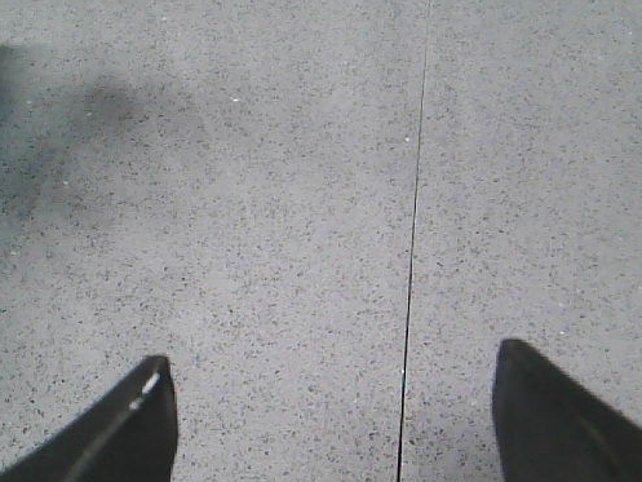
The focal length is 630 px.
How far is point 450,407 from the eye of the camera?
0.38 m

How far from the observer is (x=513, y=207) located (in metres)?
0.45

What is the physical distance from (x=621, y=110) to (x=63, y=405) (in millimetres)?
446

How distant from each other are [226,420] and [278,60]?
1.011ft

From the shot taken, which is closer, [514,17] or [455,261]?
[455,261]

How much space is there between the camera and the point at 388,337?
1.346ft

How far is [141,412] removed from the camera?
95 mm

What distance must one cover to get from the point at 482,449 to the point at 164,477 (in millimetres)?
301

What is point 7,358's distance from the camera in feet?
1.42

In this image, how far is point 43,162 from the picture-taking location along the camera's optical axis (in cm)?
51.7

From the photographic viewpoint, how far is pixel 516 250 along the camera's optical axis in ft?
1.42

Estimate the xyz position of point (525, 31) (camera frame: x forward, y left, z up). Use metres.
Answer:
(0.532, -0.172, 0.176)

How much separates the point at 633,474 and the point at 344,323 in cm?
34.8

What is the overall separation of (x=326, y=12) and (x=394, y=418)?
1.204 feet

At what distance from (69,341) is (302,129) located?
231mm

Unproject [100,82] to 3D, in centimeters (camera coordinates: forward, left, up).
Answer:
(55.7, 19.3, 13.9)

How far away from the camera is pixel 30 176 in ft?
1.68

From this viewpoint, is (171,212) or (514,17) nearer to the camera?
(171,212)

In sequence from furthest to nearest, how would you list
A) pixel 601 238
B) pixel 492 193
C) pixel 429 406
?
1. pixel 492 193
2. pixel 601 238
3. pixel 429 406

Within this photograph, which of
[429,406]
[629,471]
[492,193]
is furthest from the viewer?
[492,193]

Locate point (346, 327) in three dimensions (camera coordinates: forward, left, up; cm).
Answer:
(41.7, -1.7, -5.6)

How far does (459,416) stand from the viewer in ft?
1.25

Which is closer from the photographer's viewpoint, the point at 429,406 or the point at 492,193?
the point at 429,406
